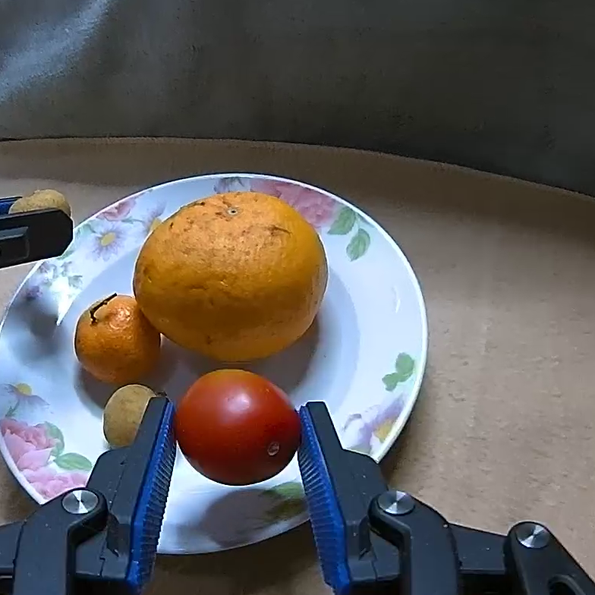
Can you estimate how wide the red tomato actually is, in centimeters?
3.2cm
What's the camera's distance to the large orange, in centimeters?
15.5cm
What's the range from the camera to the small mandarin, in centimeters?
17.9cm
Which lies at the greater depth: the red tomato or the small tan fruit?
the small tan fruit
